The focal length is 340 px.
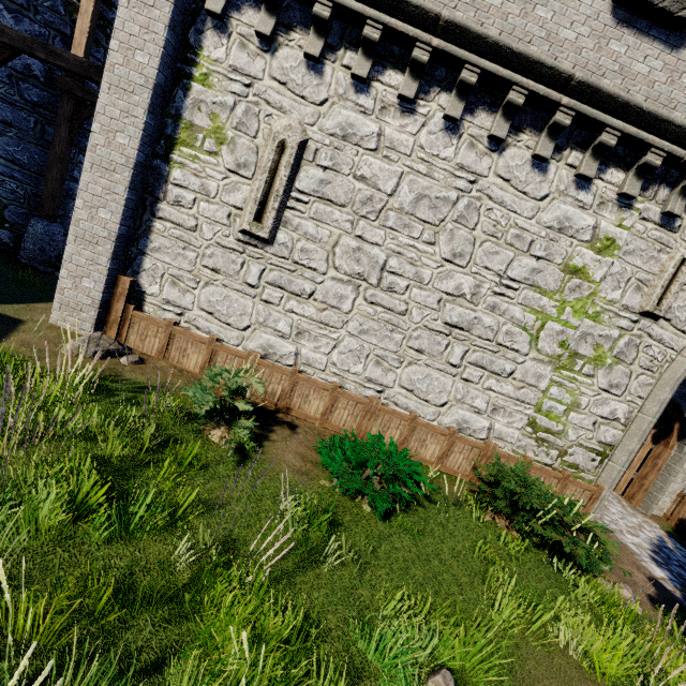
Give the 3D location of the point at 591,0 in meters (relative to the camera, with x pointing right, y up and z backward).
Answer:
(4.43, 6.12, -6.12)

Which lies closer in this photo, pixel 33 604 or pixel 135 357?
pixel 33 604

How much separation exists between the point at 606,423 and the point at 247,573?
28.1 ft

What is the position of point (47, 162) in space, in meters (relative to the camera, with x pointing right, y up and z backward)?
(-8.88, 5.43, -10.31)

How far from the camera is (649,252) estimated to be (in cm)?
741

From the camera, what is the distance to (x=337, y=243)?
24.7 ft

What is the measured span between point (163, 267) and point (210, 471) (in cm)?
481

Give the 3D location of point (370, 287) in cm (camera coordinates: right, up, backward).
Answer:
(61, 124, -771)

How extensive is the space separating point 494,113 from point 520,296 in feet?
12.5

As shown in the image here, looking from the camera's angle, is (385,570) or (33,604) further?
(385,570)

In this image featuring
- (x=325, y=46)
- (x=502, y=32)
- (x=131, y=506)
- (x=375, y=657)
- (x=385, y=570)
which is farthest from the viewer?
(x=325, y=46)

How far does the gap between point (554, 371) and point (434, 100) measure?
254 inches

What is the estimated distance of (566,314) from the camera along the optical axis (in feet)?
25.4

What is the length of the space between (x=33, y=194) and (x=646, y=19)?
16031 mm

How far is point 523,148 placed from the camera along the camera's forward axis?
279 inches

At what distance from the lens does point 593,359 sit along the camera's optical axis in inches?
311

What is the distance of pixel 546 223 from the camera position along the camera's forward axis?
736cm

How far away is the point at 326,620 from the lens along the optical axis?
3.82 meters

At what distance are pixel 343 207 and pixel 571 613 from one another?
8.29 metres

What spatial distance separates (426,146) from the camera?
7105 mm

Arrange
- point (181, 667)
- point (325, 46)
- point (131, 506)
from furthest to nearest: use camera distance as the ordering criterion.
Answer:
1. point (325, 46)
2. point (131, 506)
3. point (181, 667)

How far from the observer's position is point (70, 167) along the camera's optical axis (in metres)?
11.3

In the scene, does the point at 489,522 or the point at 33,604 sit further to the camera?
the point at 489,522
